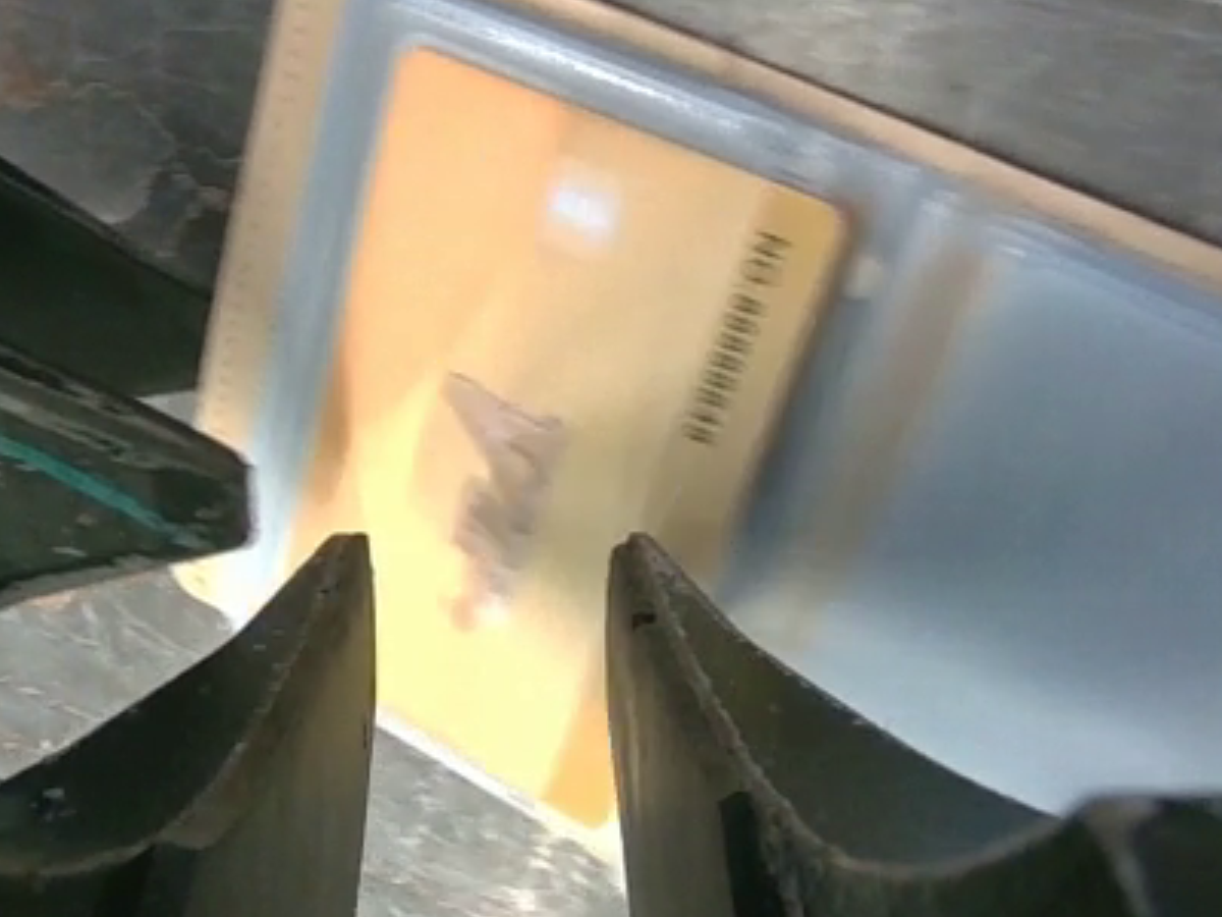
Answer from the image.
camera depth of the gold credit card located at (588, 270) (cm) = 15.0
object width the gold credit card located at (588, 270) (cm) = 5.6
